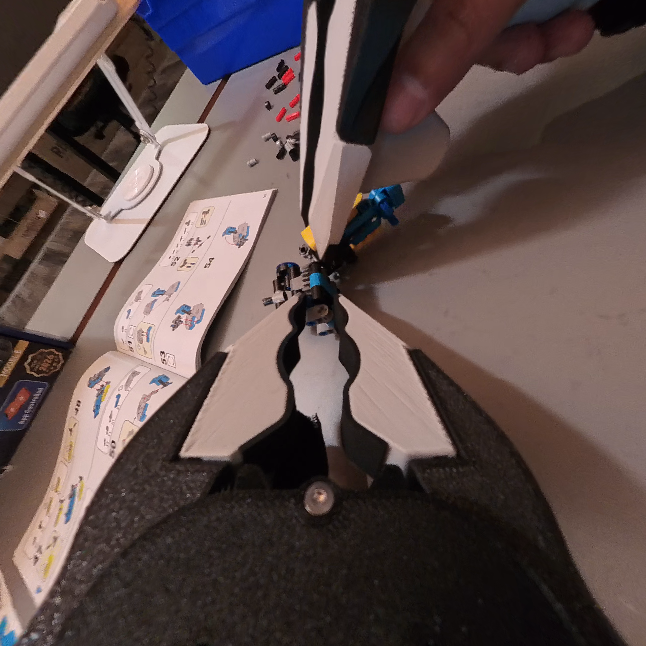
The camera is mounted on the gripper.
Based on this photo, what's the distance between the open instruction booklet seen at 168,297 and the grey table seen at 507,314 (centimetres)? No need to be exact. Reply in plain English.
Going straight from the open instruction booklet seen at 168,297 to the grey table seen at 507,314 covers 26 centimeters.
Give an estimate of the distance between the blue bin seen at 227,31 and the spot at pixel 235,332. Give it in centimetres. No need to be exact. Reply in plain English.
Measured point to point, the blue bin seen at 227,31 and the spot at pixel 235,332 are 40 centimeters apart.
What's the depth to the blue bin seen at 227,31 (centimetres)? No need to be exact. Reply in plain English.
From the lens, the blue bin seen at 227,31 is about 35 centimeters away.
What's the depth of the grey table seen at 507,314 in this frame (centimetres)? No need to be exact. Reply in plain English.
The grey table seen at 507,314 is at a depth of 13 centimeters.
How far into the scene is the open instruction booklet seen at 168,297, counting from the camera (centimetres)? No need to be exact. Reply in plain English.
The distance from the camera to the open instruction booklet seen at 168,297 is 25 centimeters.
